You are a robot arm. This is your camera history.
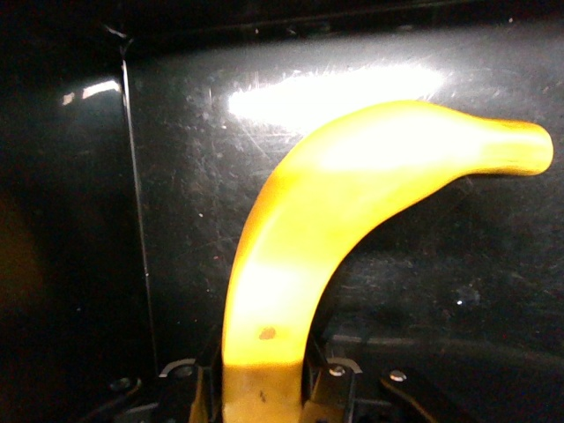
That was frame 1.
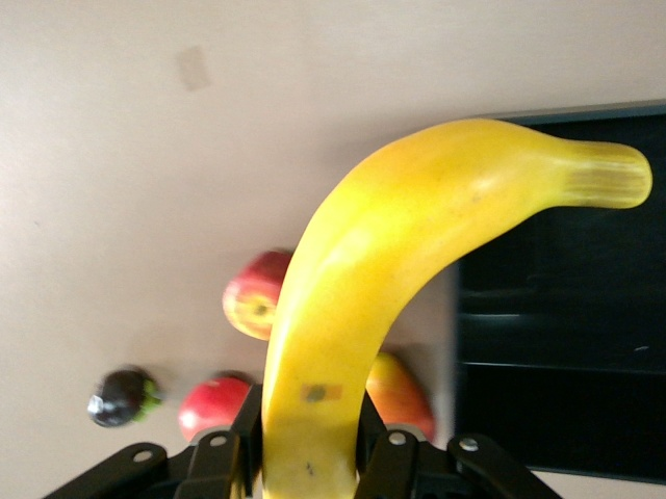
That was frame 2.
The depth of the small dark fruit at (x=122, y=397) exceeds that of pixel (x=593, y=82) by 18.1 cm.
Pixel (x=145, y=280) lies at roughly 41.4 cm from the camera.
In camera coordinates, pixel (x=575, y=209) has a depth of 29.5 cm.
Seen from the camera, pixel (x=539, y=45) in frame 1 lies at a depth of 11.5 cm.
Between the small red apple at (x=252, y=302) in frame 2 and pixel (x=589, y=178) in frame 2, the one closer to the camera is pixel (x=589, y=178) in frame 2.
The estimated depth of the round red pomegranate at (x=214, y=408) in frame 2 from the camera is 40.0 cm.
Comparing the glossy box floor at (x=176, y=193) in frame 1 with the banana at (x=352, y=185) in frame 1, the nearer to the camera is the banana.
